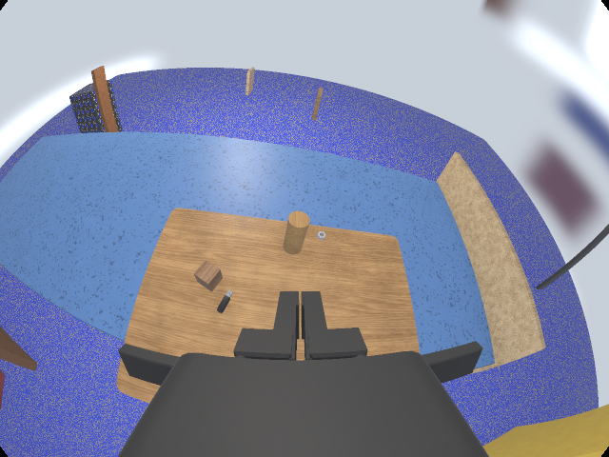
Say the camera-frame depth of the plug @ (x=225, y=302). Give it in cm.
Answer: 36.8 cm
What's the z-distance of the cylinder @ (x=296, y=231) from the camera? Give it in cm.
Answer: 40.8 cm
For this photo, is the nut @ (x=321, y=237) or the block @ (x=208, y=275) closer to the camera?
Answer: the block
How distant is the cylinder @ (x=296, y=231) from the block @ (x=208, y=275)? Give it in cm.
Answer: 17.0 cm
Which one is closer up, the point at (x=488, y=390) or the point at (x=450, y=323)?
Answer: the point at (x=450, y=323)
